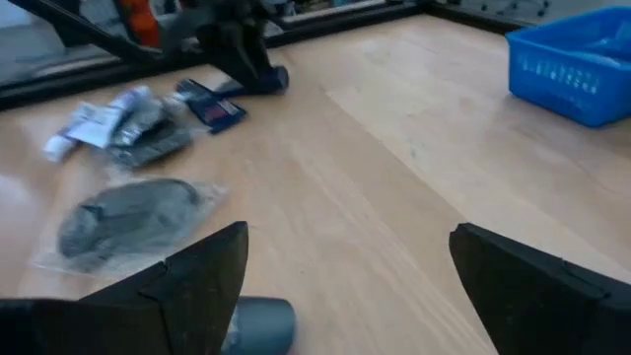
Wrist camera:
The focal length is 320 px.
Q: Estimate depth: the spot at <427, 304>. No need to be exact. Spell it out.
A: one hundred sixty-six millimetres
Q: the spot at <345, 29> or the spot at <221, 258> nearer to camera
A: the spot at <221, 258>
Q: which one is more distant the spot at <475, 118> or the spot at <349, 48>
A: the spot at <349, 48>
